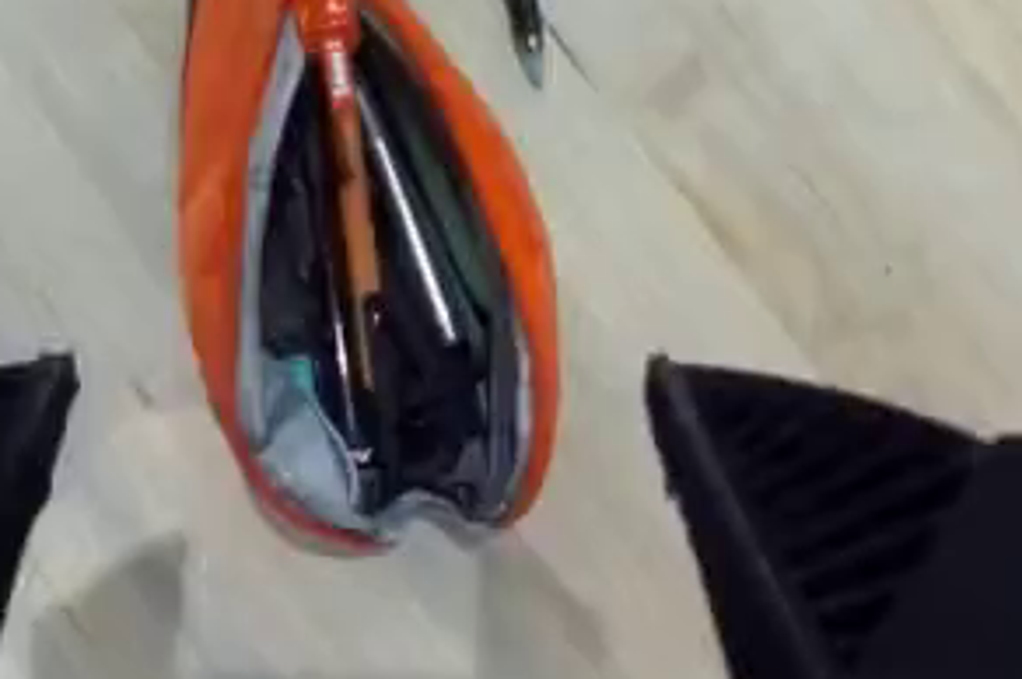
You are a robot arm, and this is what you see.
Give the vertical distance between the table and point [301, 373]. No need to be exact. Its height is 4 centimetres.
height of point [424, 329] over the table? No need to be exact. It's 4 centimetres up.
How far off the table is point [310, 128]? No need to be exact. It's 7 centimetres up.
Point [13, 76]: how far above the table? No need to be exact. Its height is 0 centimetres.
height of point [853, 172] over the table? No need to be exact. Its height is 0 centimetres.
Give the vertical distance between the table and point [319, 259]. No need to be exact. Its height is 4 centimetres.
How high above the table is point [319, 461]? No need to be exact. Its height is 5 centimetres.
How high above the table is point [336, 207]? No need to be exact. It's 4 centimetres up.
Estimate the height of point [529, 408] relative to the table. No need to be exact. Its height is 9 centimetres.
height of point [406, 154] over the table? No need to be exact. It's 5 centimetres up.
